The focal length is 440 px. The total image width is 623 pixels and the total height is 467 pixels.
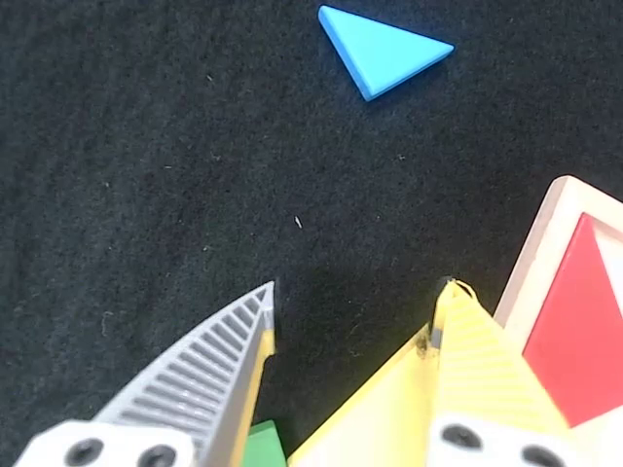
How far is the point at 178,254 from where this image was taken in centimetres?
14.4

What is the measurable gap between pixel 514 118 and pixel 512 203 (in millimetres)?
31

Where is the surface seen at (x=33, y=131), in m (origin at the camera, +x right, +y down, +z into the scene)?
(-0.084, -0.030, 0.140)

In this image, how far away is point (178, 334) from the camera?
0.469ft

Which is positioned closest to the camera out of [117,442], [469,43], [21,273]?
[117,442]

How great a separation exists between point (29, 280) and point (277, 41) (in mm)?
111

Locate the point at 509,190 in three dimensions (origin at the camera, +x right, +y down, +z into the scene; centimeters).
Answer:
(7.4, -1.3, 15.8)

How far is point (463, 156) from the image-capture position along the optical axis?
15.6cm

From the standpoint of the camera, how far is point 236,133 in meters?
0.147

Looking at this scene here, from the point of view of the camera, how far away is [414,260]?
0.153 metres

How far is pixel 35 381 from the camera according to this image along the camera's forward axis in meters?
0.138

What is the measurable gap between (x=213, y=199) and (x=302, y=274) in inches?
1.51

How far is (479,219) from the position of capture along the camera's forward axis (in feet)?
0.512

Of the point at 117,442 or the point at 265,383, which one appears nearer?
the point at 117,442

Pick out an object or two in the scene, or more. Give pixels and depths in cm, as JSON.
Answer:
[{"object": "light blue triangle", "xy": [384, 57], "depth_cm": 14.6}]

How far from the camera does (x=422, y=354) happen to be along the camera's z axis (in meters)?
0.139

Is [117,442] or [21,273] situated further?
[21,273]
